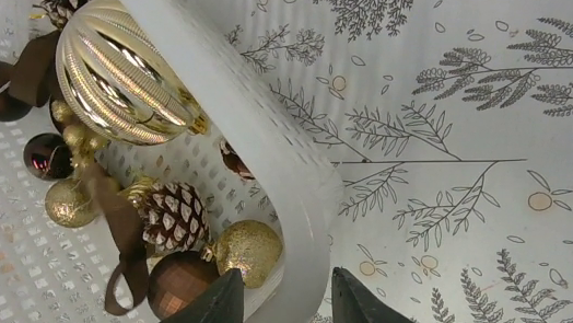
[request] Which way, left or right, should the view swing so the shot moves off the pine cone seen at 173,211 and onto the glitter gold ball seen at 69,204?
[reply] Left.
[request] If the camera were level and pointing due north, would the pine cone be toward the west or east?
[reply] West.
[request] Would nudging the camera rightward bring the brown ball seen at 180,277 closer to the middle of the view?
[reply] No.
[request] In a horizontally mirrored copy of this shot, the brown ball seen at 180,277 sits on which side of the glitter gold ball seen at 69,204, left or right?
[reply] Left.
